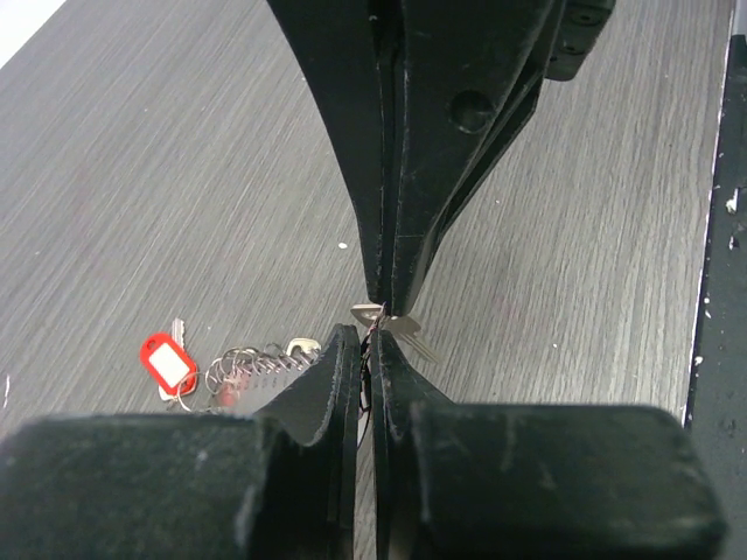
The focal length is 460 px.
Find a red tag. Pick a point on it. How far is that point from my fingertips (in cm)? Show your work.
Where the fingertips would meet: at (364, 338), depth ≈ 14.9 cm
Red tag: at (172, 368), depth ≈ 27.1 cm
Forward = object depth - fingertip depth = 27.1 - 14.9 = 12.2 cm
Right of the fingertips ≈ -11.7 cm
Down from the fingertips ≈ 3.3 cm
Distance = √(forward² + right² + down²) = √(12.2² + (-11.7)² + 3.3²) = 17.2 cm
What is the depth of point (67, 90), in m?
0.459
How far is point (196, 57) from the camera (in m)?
0.427
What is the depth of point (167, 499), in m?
0.030
